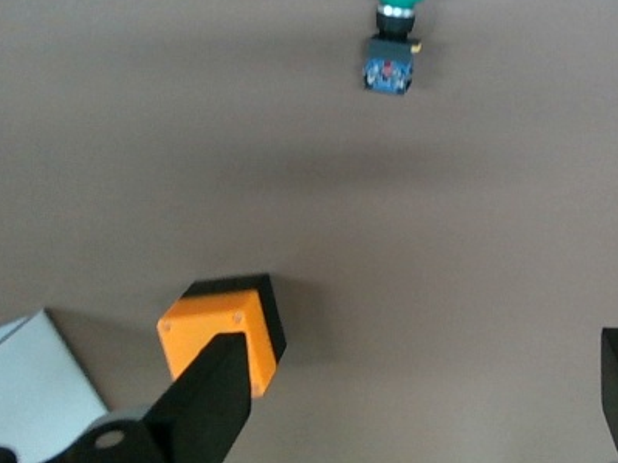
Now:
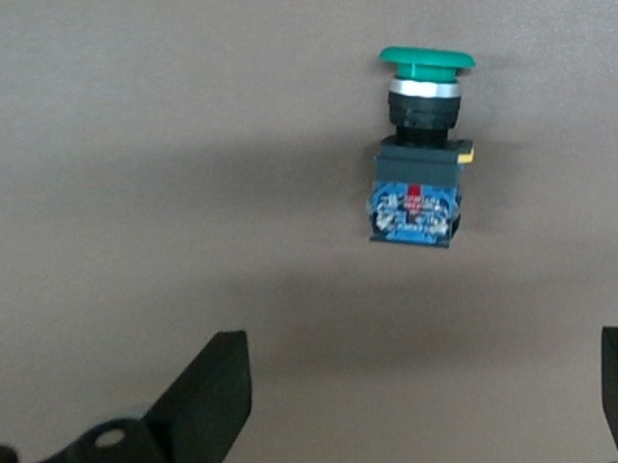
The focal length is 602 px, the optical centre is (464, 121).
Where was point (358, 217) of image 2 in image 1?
[356, 77]
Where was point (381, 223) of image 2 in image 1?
[370, 80]
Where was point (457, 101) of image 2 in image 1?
[413, 18]
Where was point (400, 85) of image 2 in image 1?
[382, 8]
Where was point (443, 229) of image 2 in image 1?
[402, 86]
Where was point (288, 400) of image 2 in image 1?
[314, 174]
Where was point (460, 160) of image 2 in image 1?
[412, 50]
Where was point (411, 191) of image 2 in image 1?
[386, 64]
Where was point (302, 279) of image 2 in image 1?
[324, 109]
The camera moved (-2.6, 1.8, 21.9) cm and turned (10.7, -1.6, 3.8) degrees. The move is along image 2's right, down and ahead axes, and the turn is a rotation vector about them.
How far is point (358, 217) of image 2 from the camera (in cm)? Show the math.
In image 1: (356, 77)
Lens distortion: small
Corrected for the turn = (356, 77) rotated by (-10.7, 1.6, -3.8) degrees = (374, 196)
Disparity in y = 196 - 217 = -21 px
Pixels from centre = 196 - 121 = 75 px
Depth = (focal length * move down - pixels from centre * move ahead) / disparity = (602 * 1.8 - 75 * 21.9) / (-21) = (1083.6 - 1642.5) / (-21) = -558.9 / (-21) = 26.6 cm
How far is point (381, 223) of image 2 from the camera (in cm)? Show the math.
In image 1: (370, 80)
Lens distortion: small
Corrected for the turn = (370, 80) rotated by (-10.7, 1.6, -3.8) degrees = (388, 198)
Disparity in y = 198 - 223 = -25 px
Pixels from centre = 198 - 121 = 77 px
Depth = (focal length * move down - pixels from centre * move ahead) / disparity = (602 * 1.8 - 77 * 21.9) / (-25) = (1083.6 - 1686.3) / (-25) = -602.7 / (-25) = 24.1 cm
